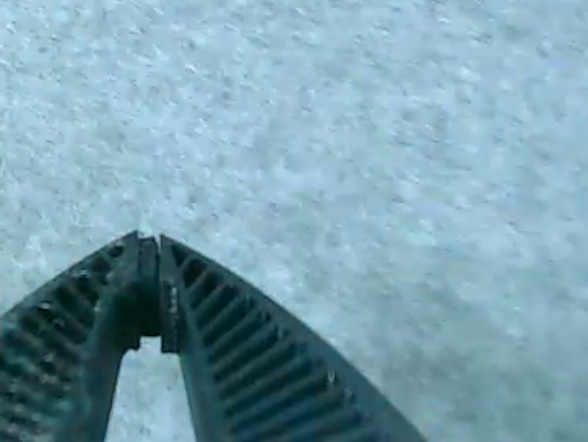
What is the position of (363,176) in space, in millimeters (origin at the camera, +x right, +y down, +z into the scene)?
(23, -15, 251)

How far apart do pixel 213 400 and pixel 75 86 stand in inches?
7.86

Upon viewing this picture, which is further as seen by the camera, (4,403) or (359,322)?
(359,322)

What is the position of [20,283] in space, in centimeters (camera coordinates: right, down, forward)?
(-9.0, 2.1, 23.7)

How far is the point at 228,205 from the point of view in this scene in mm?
248

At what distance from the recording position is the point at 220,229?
0.803 feet

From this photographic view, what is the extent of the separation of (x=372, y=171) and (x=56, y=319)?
160 mm

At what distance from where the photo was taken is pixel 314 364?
10.2 centimetres

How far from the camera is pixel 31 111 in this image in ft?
0.870

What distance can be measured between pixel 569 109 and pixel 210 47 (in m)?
0.127

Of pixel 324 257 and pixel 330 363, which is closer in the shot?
pixel 330 363

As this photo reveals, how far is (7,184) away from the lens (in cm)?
25.3

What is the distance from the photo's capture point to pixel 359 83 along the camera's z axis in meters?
0.266

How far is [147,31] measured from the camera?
0.910ft

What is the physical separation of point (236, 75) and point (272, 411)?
0.191 metres

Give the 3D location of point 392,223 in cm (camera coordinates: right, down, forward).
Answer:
(3.1, 0.1, 24.5)

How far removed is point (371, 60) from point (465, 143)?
4.5cm

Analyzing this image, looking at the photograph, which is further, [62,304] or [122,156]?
[122,156]

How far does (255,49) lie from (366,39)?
0.041 m

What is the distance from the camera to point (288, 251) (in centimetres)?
24.2

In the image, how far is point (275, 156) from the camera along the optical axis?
0.255 m
